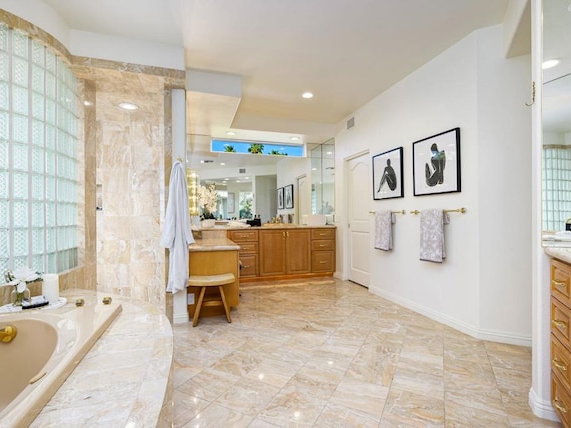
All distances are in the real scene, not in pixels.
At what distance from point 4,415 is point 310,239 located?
453cm

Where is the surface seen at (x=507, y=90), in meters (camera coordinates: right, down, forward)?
(1.82, -1.01, 2.43)

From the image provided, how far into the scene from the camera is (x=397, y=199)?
3.54 metres

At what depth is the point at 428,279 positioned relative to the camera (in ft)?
10.0

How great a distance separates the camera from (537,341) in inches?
62.9

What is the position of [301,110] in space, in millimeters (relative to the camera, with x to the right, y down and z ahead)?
(244, -1565, 4532)

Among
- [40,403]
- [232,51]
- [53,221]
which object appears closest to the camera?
[40,403]

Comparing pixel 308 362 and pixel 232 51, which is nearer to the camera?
pixel 308 362

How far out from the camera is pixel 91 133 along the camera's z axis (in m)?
2.80

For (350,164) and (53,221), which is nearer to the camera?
(53,221)

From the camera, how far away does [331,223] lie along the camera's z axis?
5421 millimetres

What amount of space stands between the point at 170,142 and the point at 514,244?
3.20 meters

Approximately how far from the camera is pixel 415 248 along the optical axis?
3246 mm

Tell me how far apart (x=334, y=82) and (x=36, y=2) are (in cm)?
272

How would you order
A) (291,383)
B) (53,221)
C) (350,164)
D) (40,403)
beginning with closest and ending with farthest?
1. (40,403)
2. (291,383)
3. (53,221)
4. (350,164)

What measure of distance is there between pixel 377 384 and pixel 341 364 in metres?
0.31

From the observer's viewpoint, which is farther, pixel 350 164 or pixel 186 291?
pixel 350 164

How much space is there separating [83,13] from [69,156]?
1.11 meters

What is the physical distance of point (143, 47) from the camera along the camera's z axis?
8.97 feet

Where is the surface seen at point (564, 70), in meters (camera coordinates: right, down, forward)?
(1.52, -0.78, 1.61)

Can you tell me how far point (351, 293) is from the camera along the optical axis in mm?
4088

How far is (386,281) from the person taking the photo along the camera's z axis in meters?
3.76

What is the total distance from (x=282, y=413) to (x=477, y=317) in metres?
1.89
